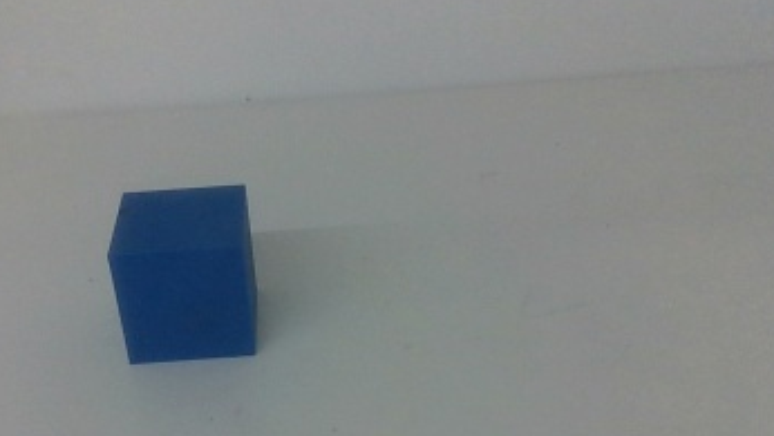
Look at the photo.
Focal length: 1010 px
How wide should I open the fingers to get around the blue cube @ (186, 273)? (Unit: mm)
About 53 mm, judging by the image.
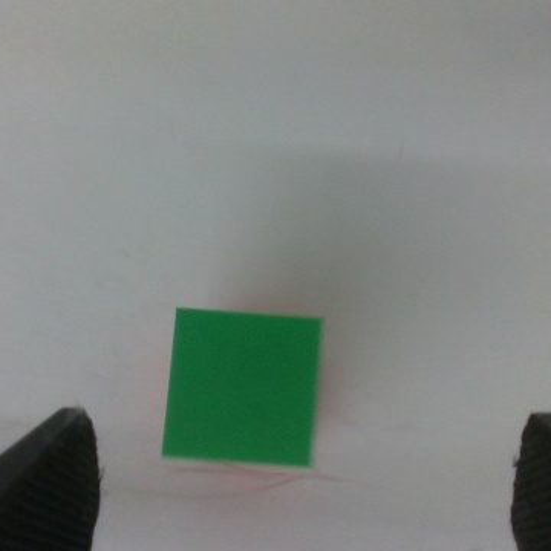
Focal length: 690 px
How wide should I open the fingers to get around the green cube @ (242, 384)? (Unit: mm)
About 52 mm, judging by the image.
